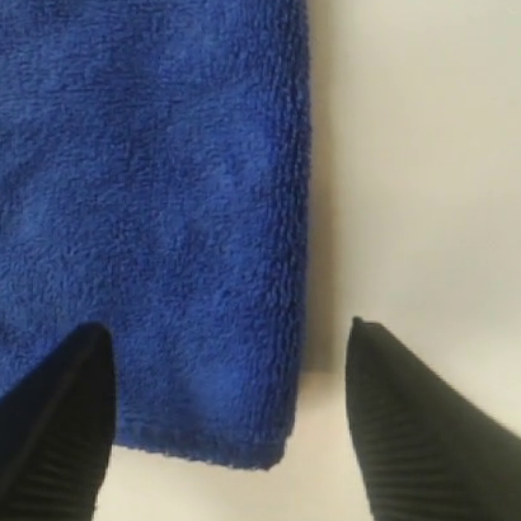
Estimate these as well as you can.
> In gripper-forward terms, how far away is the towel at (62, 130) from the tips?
30 mm
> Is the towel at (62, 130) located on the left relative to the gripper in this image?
Yes
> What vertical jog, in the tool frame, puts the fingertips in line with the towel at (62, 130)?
39 mm up
